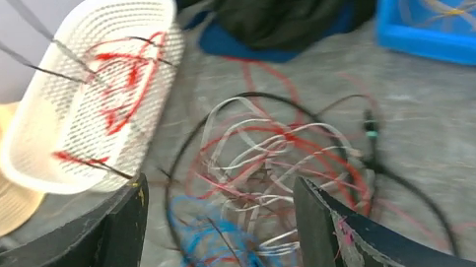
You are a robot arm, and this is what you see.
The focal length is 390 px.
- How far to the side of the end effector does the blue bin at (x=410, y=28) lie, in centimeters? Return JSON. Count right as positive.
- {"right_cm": 22.7}
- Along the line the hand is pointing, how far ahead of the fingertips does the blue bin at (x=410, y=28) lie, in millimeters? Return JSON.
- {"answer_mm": 314}
